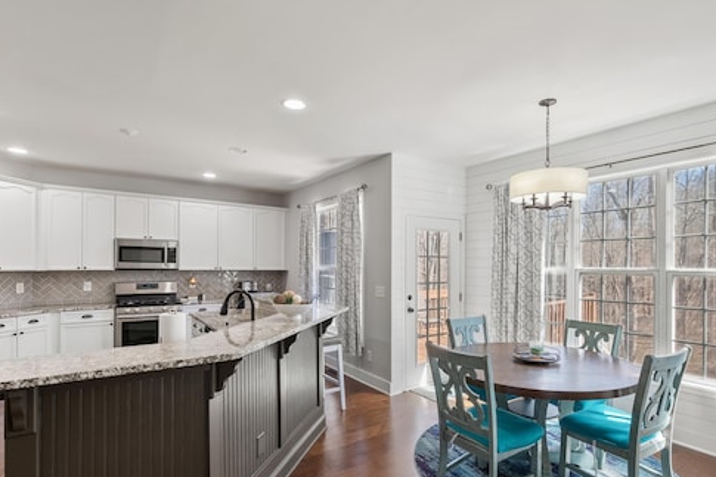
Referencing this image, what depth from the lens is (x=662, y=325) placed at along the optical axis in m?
3.18

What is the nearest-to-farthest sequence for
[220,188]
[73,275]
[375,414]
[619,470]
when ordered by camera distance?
[619,470]
[375,414]
[73,275]
[220,188]

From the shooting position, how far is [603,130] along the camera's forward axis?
11.8 ft

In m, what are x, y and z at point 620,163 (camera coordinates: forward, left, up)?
(3.48, -2.37, 0.67)

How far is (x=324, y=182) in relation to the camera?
5846 millimetres

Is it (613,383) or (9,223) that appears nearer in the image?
(613,383)

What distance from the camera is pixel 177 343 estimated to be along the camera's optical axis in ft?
6.72

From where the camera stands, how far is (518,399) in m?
2.88

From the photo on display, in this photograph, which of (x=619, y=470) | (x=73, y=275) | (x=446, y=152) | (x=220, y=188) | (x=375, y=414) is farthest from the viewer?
(x=220, y=188)

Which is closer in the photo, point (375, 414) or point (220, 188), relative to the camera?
point (375, 414)

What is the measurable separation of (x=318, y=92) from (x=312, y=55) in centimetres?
51

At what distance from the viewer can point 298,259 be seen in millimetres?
6412

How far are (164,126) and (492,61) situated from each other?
289 centimetres

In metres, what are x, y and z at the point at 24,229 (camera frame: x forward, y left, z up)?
(5.00, 3.81, 0.08)

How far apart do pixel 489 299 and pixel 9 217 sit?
551 cm

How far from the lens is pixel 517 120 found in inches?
135

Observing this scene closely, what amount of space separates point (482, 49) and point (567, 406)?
2.40 m

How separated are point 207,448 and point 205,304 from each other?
4432mm

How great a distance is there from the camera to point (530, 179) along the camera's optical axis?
268cm

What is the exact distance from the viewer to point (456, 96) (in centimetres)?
300

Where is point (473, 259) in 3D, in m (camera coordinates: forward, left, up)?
(4.88, -1.44, -0.26)

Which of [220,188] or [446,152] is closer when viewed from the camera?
[446,152]

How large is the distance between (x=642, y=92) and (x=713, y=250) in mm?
1367
